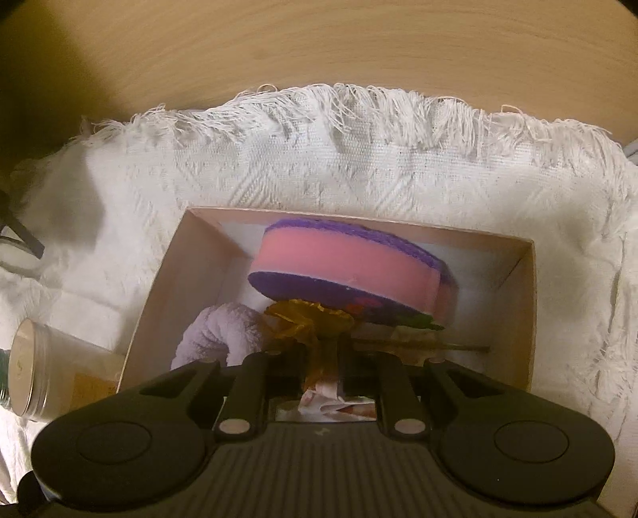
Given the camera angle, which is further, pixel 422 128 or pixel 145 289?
pixel 145 289

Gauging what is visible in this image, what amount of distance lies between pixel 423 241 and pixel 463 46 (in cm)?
11.3

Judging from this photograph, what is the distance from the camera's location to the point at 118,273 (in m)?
0.232

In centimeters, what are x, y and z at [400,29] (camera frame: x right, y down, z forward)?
(4.2, -12.9, 11.7)

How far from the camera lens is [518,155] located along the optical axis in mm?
149

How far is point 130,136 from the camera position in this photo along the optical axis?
0.185m

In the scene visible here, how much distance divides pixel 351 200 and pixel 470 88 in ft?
0.352

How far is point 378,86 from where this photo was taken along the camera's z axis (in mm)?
156

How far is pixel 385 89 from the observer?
15.3 centimetres

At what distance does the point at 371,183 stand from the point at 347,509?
0.596 ft

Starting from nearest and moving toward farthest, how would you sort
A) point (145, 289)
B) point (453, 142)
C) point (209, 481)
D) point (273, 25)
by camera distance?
point (209, 481) < point (273, 25) < point (453, 142) < point (145, 289)

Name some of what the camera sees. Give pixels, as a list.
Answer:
- gold flower [307, 319]
- cardboard box [514, 303]

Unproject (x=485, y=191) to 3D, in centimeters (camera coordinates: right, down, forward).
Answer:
(10.6, -5.1, 16.9)

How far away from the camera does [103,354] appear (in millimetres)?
181

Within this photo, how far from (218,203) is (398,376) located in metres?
0.162

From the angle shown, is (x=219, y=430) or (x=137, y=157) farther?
(x=137, y=157)

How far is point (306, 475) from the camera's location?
4.3cm

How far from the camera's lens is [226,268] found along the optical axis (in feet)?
0.647
